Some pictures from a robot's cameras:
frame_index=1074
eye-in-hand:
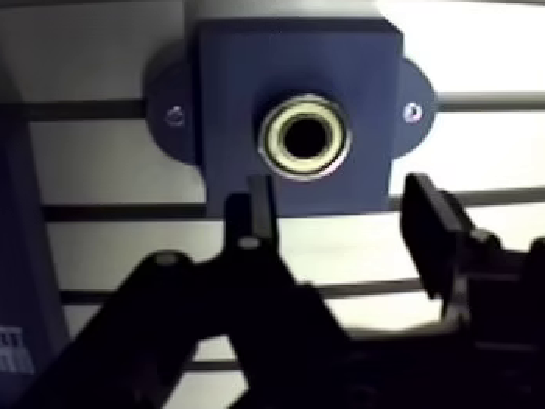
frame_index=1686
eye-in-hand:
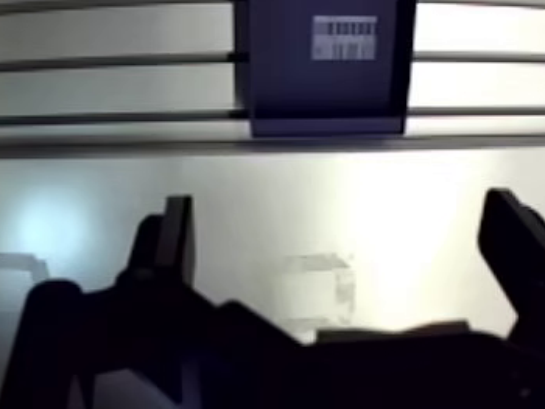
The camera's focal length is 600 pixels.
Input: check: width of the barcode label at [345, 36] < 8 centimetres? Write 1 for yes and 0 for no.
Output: 1
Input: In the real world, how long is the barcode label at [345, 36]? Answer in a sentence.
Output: It's 5 centimetres long.
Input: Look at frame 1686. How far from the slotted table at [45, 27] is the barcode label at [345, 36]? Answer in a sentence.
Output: I'd say 24 centimetres.
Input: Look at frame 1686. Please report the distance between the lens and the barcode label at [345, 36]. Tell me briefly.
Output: 46 centimetres, roughly.
